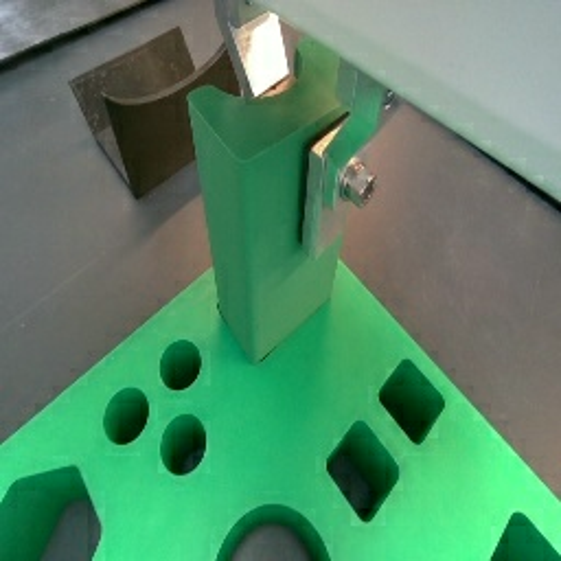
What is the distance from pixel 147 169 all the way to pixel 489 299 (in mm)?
289

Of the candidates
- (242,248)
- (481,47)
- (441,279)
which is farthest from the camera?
(441,279)

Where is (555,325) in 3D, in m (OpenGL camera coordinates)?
(0.211, -0.024, -0.255)

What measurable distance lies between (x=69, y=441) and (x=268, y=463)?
9.7 cm

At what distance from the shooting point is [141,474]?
15.9 cm

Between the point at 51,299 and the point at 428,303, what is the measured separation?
28.6 centimetres

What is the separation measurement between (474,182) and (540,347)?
128 mm

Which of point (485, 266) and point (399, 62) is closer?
point (399, 62)

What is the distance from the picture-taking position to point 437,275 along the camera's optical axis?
0.273m

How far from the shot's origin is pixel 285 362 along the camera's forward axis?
185 mm

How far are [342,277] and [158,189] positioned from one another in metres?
0.185

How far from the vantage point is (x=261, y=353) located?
181 millimetres

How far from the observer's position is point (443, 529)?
5.99 inches

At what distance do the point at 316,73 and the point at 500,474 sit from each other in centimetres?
16.2

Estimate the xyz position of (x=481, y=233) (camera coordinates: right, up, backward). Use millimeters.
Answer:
(178, 32, -292)

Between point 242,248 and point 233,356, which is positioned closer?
point 242,248

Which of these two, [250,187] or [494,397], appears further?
[494,397]

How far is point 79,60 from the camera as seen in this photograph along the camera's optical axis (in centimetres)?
39.2

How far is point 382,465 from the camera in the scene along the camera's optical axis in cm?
17.6

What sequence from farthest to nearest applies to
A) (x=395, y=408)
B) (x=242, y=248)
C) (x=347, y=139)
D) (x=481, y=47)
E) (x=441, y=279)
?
(x=441, y=279) → (x=395, y=408) → (x=242, y=248) → (x=347, y=139) → (x=481, y=47)

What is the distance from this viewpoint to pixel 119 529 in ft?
0.489

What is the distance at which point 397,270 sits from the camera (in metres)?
0.274

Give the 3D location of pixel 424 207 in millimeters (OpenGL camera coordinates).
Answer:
(133, 51, -304)
